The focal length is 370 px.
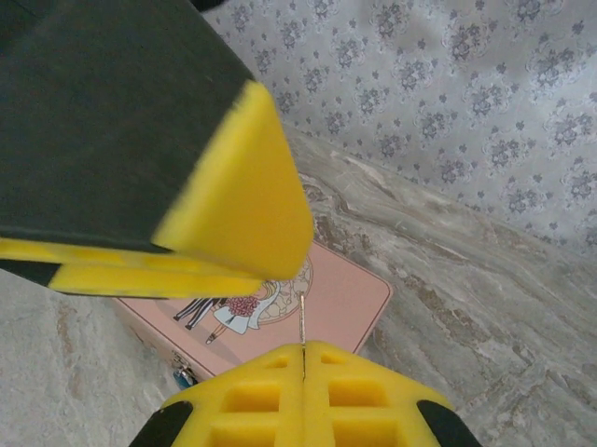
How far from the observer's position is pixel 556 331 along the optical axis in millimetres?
451

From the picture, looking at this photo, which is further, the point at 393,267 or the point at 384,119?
the point at 384,119

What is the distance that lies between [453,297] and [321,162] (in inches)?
12.65

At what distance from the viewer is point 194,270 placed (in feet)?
0.233

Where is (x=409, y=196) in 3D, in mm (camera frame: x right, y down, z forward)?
(184, -47, 613)

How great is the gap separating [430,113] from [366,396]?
587 mm

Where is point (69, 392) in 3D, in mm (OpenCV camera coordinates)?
(-225, 165, 353)

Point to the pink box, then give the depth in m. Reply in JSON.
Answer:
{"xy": [350, 297], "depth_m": 0.358}

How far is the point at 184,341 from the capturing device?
312mm

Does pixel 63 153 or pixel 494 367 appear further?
pixel 494 367

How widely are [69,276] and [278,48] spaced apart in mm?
666

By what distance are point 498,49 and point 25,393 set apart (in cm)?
68.0

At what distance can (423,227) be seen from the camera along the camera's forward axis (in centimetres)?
56.2

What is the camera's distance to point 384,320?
441 millimetres

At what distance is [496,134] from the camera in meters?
0.544

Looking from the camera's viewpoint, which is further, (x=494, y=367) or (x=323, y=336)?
(x=494, y=367)

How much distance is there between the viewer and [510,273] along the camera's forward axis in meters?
0.511

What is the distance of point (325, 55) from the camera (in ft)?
2.074
